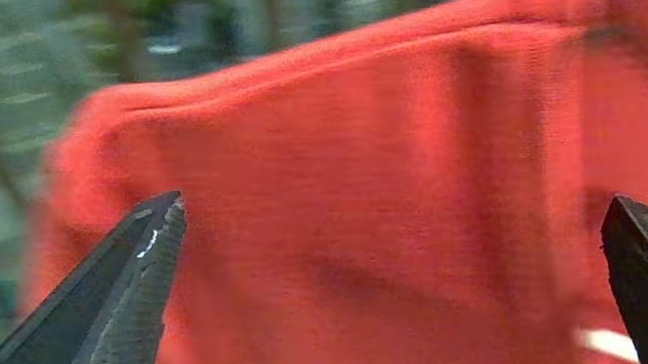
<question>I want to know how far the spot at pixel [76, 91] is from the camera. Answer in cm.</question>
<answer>56.6 cm</answer>
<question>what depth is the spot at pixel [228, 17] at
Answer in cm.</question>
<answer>57.7 cm</answer>
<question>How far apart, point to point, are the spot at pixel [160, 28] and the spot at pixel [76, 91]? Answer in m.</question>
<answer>0.097 m</answer>
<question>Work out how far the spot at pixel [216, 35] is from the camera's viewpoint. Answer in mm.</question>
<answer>586 mm</answer>
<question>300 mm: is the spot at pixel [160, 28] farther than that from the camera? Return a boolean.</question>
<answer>True</answer>
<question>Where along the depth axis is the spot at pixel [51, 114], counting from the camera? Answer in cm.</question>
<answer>57.1 cm</answer>
